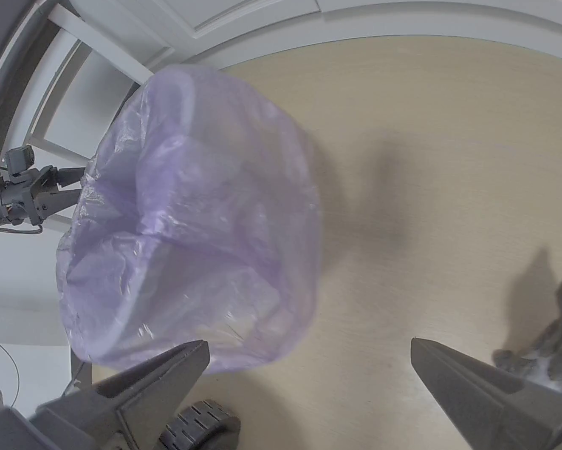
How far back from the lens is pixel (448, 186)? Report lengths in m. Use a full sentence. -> In this image, the depth of pixel (448, 186) is roughly 0.237 metres.
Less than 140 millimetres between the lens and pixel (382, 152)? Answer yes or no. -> No.
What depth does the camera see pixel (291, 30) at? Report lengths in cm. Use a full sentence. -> The depth of pixel (291, 30) is 40.5 centimetres.
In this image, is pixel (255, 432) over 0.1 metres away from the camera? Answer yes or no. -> Yes.
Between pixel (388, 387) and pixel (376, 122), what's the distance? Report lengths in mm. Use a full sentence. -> The vector from pixel (388, 387) to pixel (376, 122) has a length of 378 millimetres.
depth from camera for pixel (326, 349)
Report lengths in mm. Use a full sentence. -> The distance from the camera to pixel (326, 349) is 265 millimetres.
